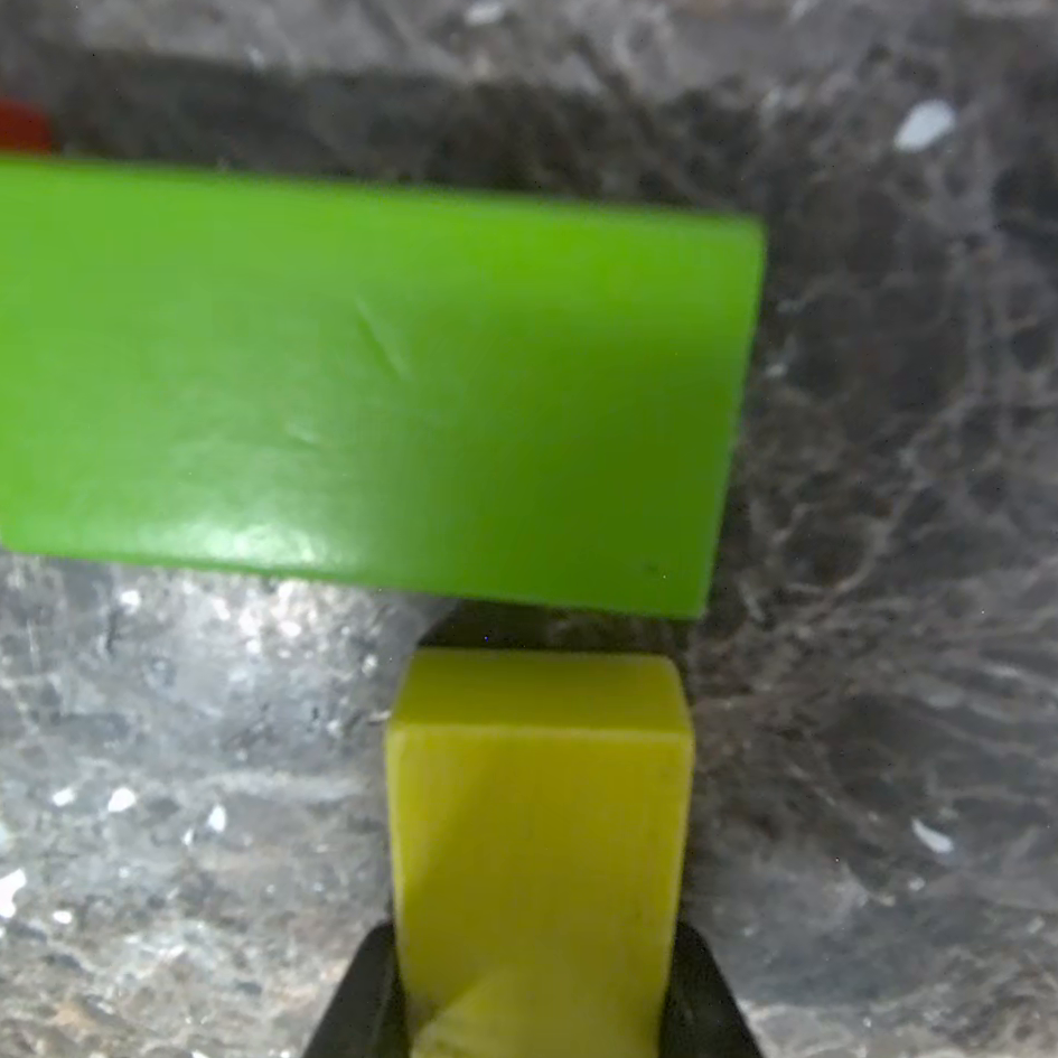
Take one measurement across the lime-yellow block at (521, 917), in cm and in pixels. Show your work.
True span ≈ 2.8 cm
Edge pixels: (394, 910), (675, 927)
Span in pixels = sqrt((675 - 394)^2 + (927 - 910)^2) = 282 px
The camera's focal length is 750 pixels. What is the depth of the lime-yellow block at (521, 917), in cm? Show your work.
Depth = focal length * true span / span in pixels = 750 * 2.8 / 282 = 7.4 cm
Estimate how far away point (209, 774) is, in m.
0.090
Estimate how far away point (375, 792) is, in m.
0.090
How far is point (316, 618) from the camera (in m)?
0.082
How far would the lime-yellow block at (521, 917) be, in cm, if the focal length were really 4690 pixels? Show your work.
Depth = focal length * true span / span in pixels = 4690 * 2.8 / 282 = 46.6 cm
